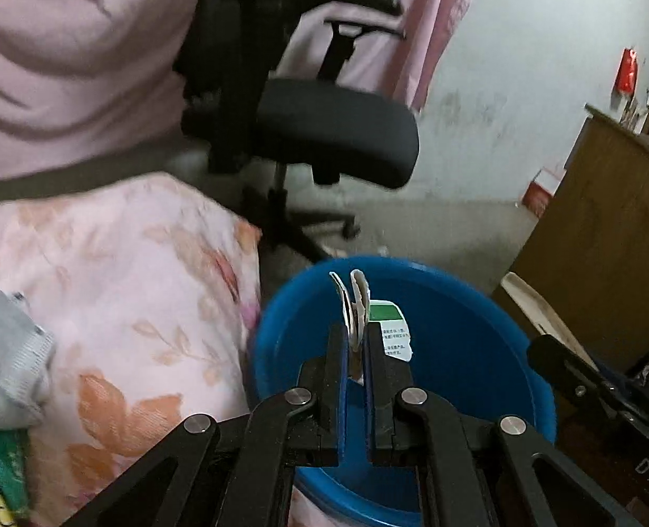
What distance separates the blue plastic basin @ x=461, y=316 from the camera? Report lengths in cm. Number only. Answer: 33.8
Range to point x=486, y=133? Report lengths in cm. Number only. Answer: 133.6
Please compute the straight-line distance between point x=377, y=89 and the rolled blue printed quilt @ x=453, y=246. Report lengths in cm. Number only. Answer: No rolled blue printed quilt in view
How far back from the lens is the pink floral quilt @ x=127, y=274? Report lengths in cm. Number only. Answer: 17.3
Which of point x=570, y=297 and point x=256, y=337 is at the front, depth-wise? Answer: point x=256, y=337
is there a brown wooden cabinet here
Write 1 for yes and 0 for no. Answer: 1
